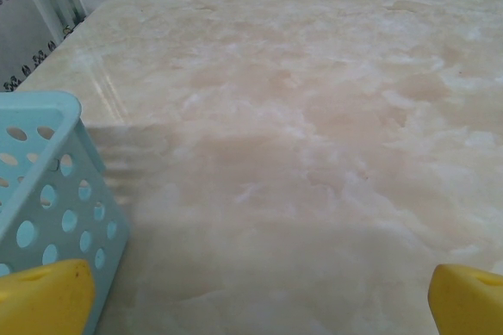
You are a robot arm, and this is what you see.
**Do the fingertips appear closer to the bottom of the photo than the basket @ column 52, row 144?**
yes

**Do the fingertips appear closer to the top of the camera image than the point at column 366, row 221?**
no

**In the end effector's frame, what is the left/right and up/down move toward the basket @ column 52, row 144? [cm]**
7.4 centimetres to the left, 2.3 centimetres up

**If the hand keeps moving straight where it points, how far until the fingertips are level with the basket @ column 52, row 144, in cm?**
~3.9 centimetres

